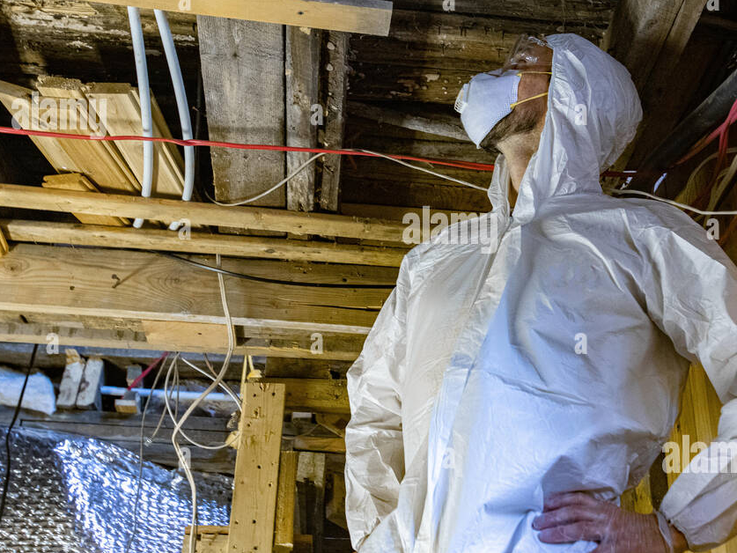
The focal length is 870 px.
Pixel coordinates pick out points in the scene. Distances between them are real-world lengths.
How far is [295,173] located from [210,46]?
1.75ft

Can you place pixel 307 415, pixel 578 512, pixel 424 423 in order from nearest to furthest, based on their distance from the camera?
1. pixel 578 512
2. pixel 424 423
3. pixel 307 415

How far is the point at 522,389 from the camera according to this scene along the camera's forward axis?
4.77 ft

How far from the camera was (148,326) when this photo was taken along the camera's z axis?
299 centimetres

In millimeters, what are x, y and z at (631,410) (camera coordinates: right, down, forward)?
(445, 228, 1446)

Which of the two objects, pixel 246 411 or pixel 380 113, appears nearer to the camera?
pixel 380 113

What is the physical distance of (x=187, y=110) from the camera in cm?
209

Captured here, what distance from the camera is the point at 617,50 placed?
204cm

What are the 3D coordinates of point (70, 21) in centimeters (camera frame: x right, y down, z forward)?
(-74, -64, 227)

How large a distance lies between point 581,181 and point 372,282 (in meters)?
1.17

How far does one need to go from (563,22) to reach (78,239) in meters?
1.55

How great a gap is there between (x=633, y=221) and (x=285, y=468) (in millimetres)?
1921

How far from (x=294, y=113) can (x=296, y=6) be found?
43 centimetres

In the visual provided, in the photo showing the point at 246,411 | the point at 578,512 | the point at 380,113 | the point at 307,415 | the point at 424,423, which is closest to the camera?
the point at 578,512

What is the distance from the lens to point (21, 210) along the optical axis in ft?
9.31

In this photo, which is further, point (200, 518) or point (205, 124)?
point (200, 518)

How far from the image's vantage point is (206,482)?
4.16m

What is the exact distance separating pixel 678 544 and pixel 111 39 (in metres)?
1.83

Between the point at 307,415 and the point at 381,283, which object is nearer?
the point at 381,283

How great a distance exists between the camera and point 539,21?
7.15 ft

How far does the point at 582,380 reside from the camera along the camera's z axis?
1453mm

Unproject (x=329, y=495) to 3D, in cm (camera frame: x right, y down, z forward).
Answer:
(-18, 105, 423)

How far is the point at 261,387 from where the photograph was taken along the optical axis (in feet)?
9.86
